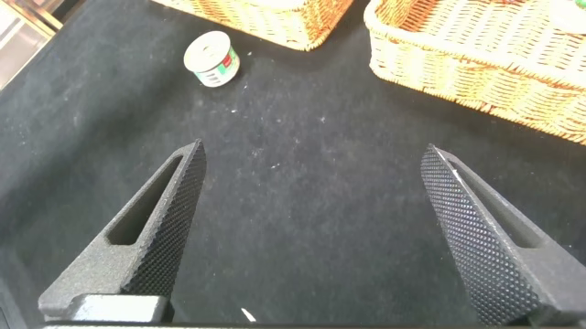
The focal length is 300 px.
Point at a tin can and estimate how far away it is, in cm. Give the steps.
Position in the image: (211, 58)
Edges: (199, 37), (223, 84)
Span in the image = sqrt((223 - 199)**2 + (84 - 37)**2) = 53 px
Actual span ~ 7.2 cm
Distance = focal length * actual span / span in the image = 300 * 7.2 / 53 = 40.8 cm
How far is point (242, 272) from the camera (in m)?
0.294
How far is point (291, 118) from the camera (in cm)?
34.5
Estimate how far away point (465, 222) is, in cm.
9.1
